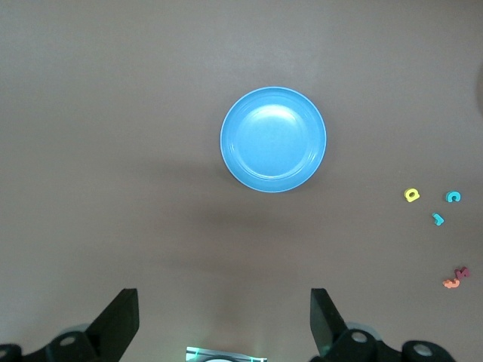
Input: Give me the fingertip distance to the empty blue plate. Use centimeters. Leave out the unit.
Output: 43.0
